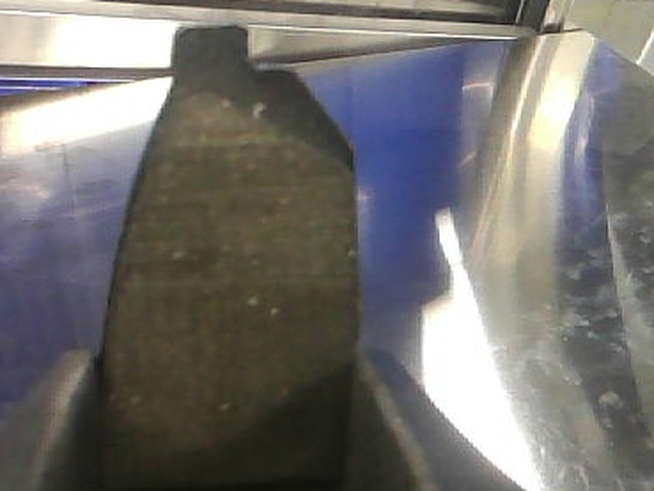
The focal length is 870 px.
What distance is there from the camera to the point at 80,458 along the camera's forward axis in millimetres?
96

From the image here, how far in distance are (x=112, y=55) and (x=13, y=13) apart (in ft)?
0.261

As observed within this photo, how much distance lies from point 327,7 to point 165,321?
66.1 cm

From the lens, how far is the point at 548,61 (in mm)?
751

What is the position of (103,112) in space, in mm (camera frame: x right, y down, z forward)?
(-154, -92, 588)

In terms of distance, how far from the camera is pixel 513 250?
1.736ft

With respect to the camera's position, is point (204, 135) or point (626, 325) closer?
point (204, 135)

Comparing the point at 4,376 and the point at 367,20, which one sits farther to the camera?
the point at 367,20

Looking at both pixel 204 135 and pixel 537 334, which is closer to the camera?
pixel 204 135

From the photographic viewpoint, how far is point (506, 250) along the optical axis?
0.528 m

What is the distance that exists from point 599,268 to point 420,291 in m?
0.114

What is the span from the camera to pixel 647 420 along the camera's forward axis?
1.436ft

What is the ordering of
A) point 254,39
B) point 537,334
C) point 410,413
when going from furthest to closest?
point 254,39, point 537,334, point 410,413

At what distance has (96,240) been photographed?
1.565 ft

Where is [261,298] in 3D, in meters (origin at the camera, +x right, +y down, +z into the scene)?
(-0.008, 0.007, 0.111)

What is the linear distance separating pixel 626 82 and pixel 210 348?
69.1 centimetres

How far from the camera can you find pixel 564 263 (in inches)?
20.83

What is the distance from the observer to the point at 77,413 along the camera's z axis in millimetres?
96

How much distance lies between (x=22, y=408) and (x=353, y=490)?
1.74 inches

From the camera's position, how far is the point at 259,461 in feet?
0.379

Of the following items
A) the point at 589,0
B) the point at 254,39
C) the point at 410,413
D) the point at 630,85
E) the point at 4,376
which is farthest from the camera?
the point at 589,0

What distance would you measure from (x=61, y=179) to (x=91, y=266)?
0.278 feet

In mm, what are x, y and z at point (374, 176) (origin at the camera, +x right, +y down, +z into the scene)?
(31, -45, 573)
